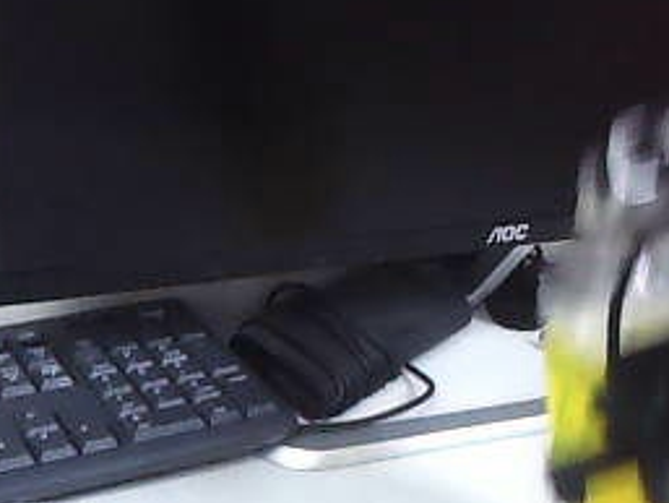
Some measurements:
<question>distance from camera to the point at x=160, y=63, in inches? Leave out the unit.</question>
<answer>19.2</answer>
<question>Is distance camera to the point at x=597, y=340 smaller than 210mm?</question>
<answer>No</answer>
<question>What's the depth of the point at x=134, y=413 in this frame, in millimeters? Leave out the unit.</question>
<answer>529</answer>
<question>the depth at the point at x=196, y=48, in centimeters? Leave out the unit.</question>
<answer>49.2</answer>
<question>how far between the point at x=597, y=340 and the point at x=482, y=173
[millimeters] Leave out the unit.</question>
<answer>201</answer>
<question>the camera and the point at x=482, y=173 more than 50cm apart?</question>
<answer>Yes</answer>
